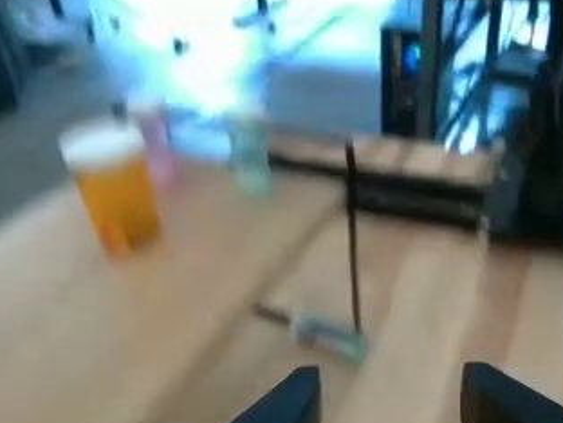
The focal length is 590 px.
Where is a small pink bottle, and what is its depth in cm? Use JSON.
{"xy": [147, 109], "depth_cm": 41.3}
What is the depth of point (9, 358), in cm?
29.2
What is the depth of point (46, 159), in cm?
265.6
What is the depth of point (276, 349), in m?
0.498
